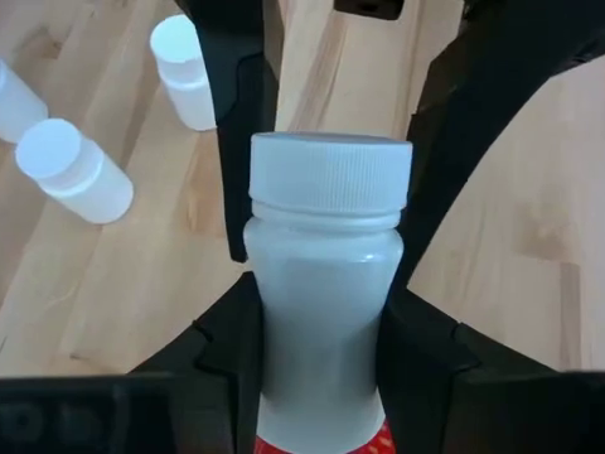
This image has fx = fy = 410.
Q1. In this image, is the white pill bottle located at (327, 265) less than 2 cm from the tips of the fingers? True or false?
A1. False.

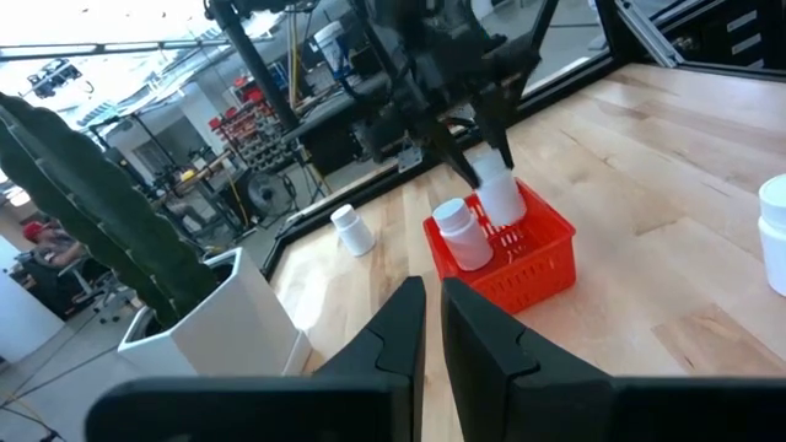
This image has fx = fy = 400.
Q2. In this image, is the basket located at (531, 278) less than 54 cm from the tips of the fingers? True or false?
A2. True.

